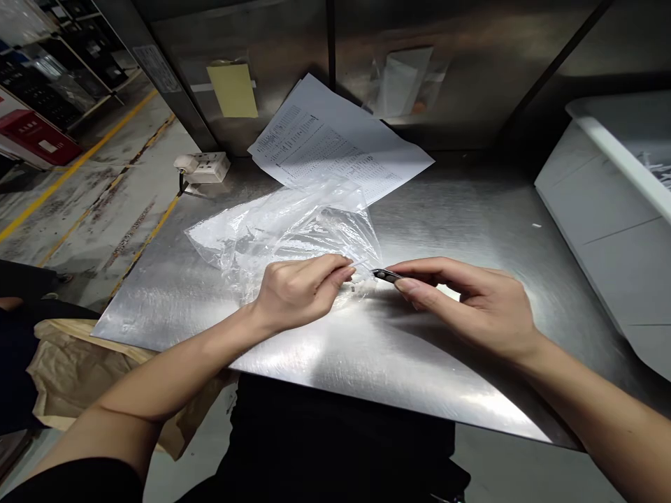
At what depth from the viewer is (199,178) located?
0.420 meters

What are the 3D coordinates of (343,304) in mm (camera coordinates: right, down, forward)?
(7, 96, 310)

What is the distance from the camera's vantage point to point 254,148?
1.373 ft

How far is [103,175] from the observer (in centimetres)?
160.4

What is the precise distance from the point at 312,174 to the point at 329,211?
0.462 feet

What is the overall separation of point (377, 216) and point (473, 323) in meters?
0.246

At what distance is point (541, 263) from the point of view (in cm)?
35.9

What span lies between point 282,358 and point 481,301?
0.233m

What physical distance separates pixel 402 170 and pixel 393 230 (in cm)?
16.8

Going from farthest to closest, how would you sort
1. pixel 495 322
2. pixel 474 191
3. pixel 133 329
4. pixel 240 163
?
pixel 240 163 > pixel 474 191 > pixel 133 329 > pixel 495 322

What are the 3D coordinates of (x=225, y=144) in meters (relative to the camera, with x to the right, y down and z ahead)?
(-0.256, -0.335, 0.459)

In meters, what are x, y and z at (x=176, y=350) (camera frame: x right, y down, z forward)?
(-0.186, 0.157, 0.224)

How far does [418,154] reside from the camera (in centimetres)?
43.3

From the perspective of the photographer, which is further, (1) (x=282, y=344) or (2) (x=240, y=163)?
(2) (x=240, y=163)

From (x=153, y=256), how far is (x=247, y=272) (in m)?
0.204

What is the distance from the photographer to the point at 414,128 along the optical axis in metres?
0.415

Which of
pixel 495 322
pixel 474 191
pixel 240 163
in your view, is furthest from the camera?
pixel 240 163

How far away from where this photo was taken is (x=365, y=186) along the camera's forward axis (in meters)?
0.432

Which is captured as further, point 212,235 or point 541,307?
point 212,235

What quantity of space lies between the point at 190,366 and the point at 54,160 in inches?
123.66

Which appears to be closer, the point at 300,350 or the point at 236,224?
the point at 300,350

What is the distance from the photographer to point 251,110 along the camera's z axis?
0.352 m

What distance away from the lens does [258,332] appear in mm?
225
